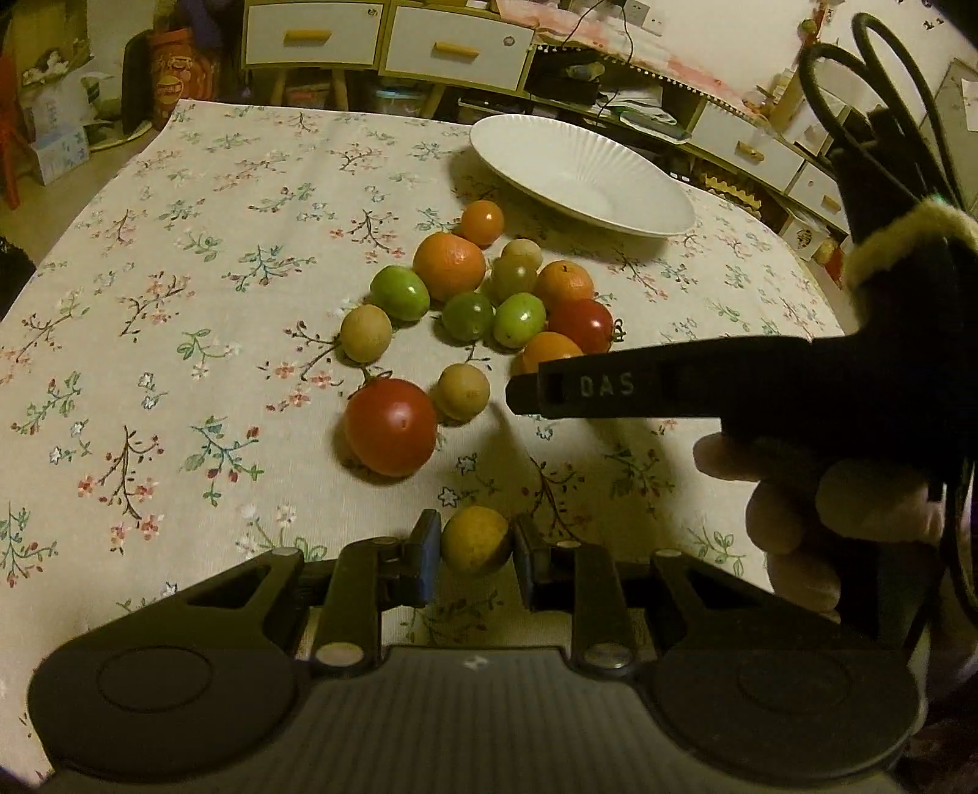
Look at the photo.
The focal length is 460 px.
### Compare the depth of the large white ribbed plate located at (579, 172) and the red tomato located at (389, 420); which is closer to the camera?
the red tomato

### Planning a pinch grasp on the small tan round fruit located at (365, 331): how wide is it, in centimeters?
about 2.7 centimeters

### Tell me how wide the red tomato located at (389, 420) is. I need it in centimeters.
about 4.0 centimeters

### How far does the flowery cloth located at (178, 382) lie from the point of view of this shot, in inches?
about 7.5 inches

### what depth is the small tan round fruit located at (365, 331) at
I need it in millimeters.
about 211 millimeters

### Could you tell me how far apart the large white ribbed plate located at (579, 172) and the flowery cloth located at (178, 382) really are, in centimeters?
about 38.7 centimeters

